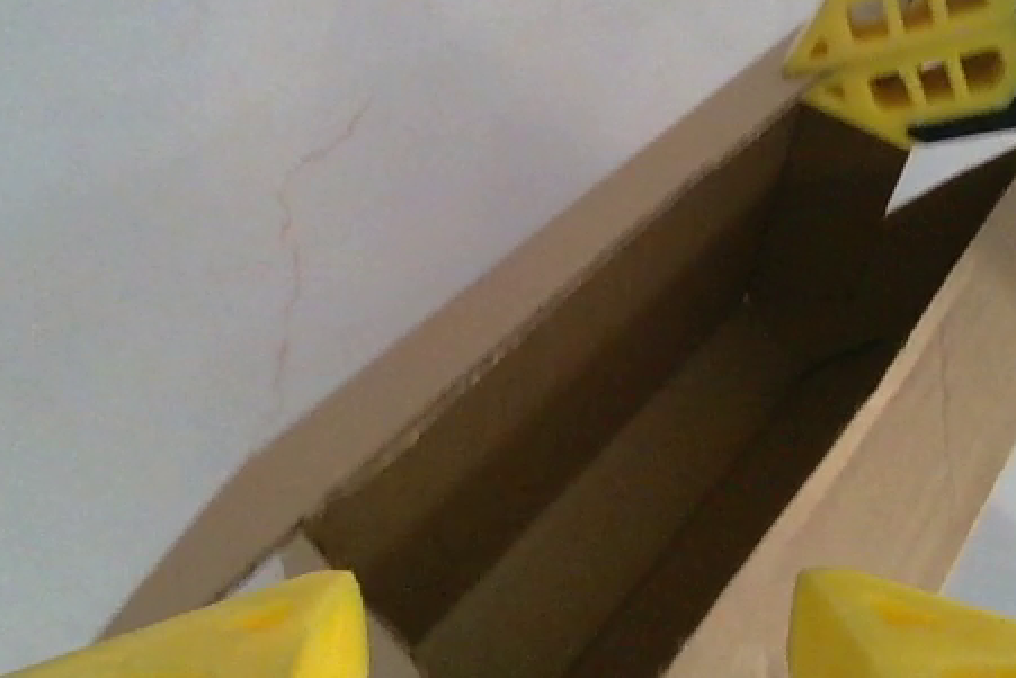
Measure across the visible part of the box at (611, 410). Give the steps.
True span ≈ 13.9 cm
Opposite edges: (435, 316), (935, 584)
Span in the image = sqrt((935 - 435)^2 + (584 - 316)^2) = 567 px
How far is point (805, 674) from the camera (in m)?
0.089
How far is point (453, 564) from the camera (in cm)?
29.6
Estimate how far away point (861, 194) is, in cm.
34.7
